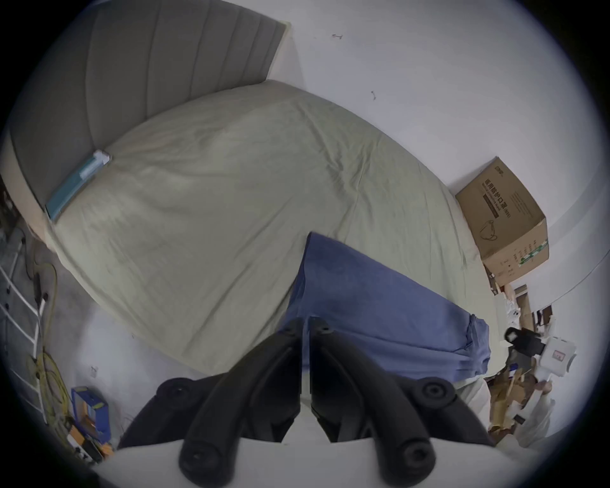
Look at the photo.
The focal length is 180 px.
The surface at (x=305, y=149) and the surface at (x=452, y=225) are 69 cm apart.
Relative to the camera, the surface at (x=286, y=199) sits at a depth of 28 cm.
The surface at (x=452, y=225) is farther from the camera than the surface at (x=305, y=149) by 23 cm.
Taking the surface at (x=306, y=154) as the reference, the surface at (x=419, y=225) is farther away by 6 cm.
